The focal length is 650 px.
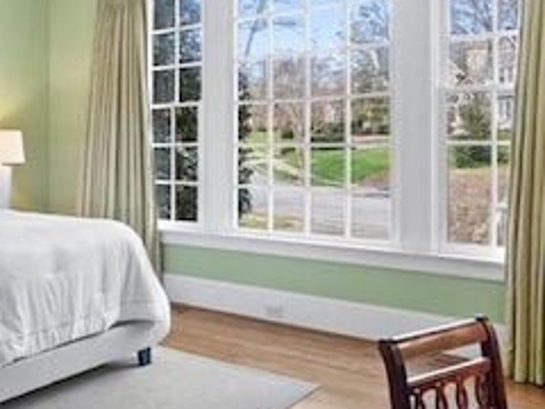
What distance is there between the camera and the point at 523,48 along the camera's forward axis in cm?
368

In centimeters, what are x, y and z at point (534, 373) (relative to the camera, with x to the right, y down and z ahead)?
(122, 81, 374)

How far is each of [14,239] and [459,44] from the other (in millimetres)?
2751

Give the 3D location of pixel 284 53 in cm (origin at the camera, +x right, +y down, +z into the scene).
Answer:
(6, -105, 461)

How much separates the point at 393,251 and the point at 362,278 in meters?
0.27

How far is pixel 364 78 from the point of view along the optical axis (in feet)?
14.3

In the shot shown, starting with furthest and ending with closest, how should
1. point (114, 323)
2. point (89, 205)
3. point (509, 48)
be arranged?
point (89, 205), point (509, 48), point (114, 323)

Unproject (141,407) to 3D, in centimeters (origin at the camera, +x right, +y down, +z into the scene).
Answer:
(-60, 91, 300)

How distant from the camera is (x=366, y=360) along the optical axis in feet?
13.0

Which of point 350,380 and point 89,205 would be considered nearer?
point 350,380

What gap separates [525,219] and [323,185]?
4.13 ft

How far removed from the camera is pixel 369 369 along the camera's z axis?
3.81 m

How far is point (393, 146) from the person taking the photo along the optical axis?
13.9 ft

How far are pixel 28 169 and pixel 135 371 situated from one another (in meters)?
2.60

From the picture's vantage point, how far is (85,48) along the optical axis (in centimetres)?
526

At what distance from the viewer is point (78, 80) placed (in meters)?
5.32

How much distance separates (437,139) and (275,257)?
1280 mm

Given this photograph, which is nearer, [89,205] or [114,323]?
[114,323]

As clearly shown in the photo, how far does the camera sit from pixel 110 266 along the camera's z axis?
323 cm

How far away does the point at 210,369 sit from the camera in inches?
141

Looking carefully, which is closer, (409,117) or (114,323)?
(114,323)

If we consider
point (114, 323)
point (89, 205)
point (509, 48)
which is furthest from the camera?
point (89, 205)

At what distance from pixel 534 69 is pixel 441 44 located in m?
0.60
